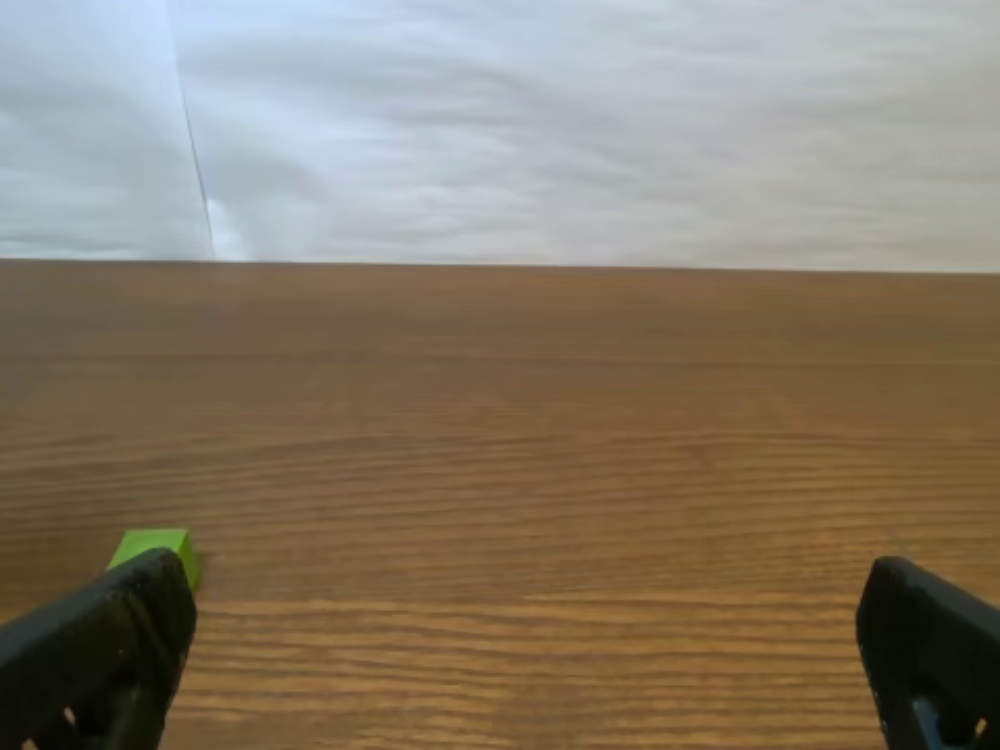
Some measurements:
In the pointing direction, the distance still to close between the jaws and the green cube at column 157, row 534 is 160 millimeters.
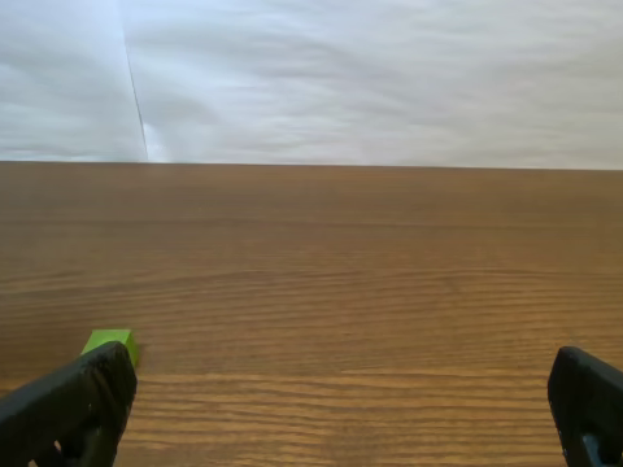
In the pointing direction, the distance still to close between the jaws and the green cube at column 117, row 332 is 160 millimeters.
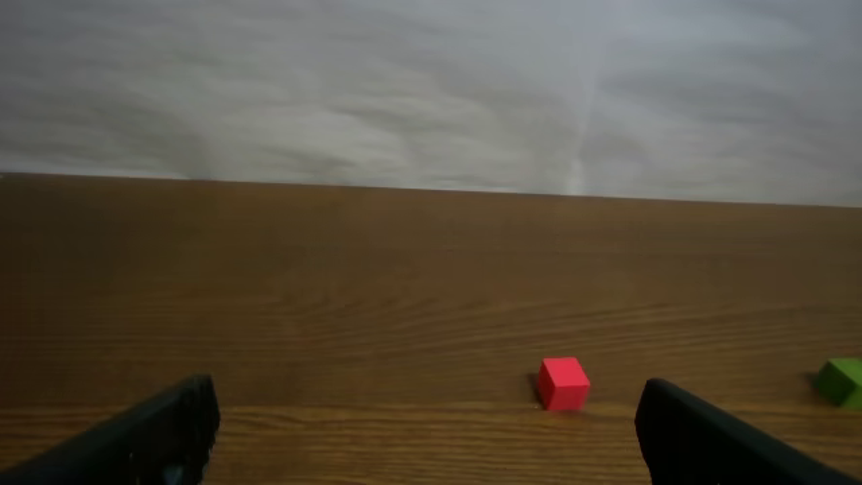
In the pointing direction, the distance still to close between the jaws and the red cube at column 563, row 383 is 161 millimeters.
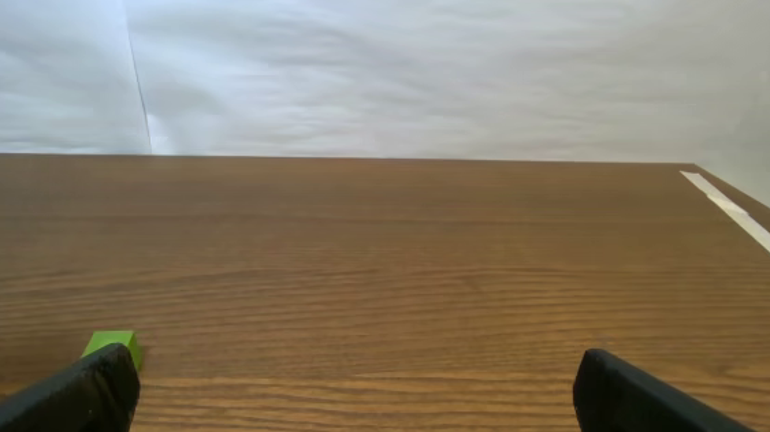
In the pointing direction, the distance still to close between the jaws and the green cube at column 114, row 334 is 159 millimeters.
